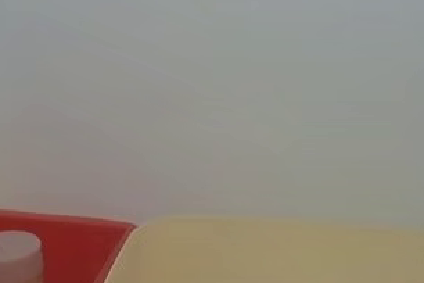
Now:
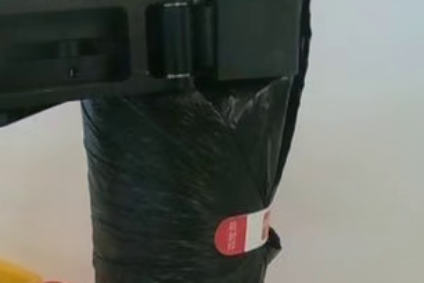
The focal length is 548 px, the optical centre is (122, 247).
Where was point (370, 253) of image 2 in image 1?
[219, 126]
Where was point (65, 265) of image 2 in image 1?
out of view
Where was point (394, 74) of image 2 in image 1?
out of view
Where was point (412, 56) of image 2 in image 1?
out of view
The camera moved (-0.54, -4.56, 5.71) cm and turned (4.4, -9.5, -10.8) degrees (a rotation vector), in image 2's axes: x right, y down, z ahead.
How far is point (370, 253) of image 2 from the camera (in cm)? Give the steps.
Match in image 1: (219, 126)
Lens distortion: small
Corrected for the turn = (219, 126) rotated by (-4.4, 9.5, 10.8) degrees = (332, 194)
Parallax in y = 194 - 253 = -59 px
Pixels from centre = 194 - 247 = -53 px
Depth = (focal length * move down - pixels from centre * move ahead) / parallax = (548 * (-4.56) - (-53) * 5.71) / (-59) = (-2498.88 - (-302.63)) / (-59) = -2196.25 / (-59) = 37.2 cm
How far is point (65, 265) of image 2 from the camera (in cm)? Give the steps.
Match in image 1: out of view, so can't triangulate
Estimated depth ~ 50.3 cm
